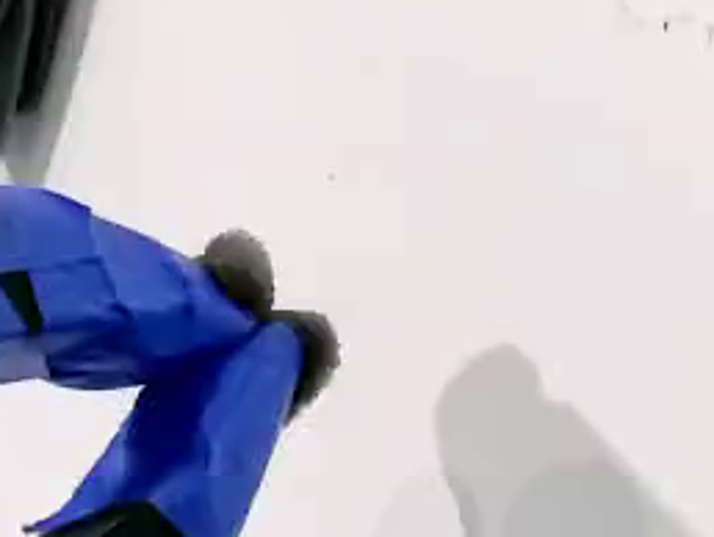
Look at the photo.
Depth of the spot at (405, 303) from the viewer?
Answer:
Around 166 mm.
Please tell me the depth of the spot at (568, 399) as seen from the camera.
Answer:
Close to 140 mm.
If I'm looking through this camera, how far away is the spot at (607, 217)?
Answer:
Depth: 138 mm.
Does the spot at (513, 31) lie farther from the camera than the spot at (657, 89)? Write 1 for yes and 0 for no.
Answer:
1
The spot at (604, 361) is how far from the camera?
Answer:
136 mm, roughly.
